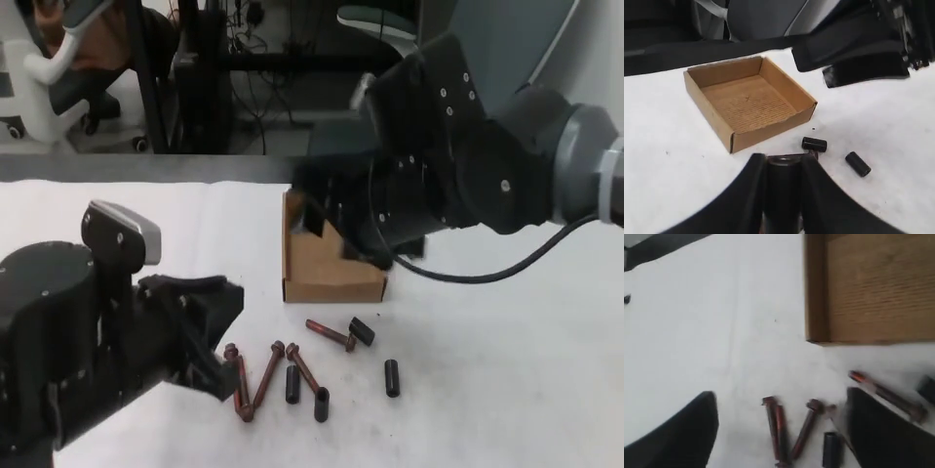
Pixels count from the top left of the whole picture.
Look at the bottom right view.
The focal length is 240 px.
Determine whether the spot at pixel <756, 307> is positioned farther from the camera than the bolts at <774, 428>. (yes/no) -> Yes
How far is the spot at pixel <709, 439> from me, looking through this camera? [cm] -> Close to 10.0 cm.
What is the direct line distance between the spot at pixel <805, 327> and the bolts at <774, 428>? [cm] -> Roughly 12.7 cm.
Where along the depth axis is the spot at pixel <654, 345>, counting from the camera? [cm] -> It's 39.8 cm away.
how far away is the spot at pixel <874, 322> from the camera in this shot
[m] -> I'd estimate 0.263 m.
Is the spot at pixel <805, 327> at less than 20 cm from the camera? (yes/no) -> No
